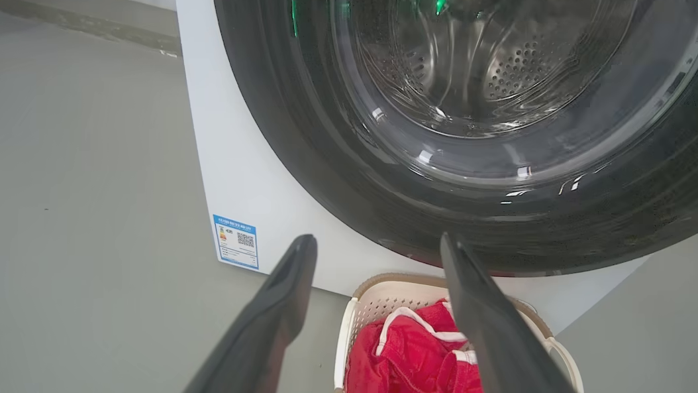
[request] does point (634,136) exceed 200mm in distance from the camera
True or false?
[reply] true
[request] Estimate depth: point (642,128). Tell me briefly.
[reply] Point (642,128) is at a depth of 287mm.
[request] Tell me the distance from the viewpoint to point (410,279). Answer in a sentence.
[reply] As far as I can tell, point (410,279) is 483mm from the camera.
[request] How far back from the lens is point (220,274)? Tell me briefly.
[reply] The range from the camera to point (220,274) is 607mm.
[request] Depth reading at point (96,228)? Answer in a sentence.
[reply] Seen from the camera, point (96,228) lies at a depth of 637mm.
[request] Verify: point (87,221) has smaller depth from the camera than point (265,114). True or false?
[reply] false
[request] Can you estimate how far point (96,228) is from point (87,221)? Answer in a sentence.
[reply] The segment joining point (87,221) and point (96,228) has a length of 30mm.
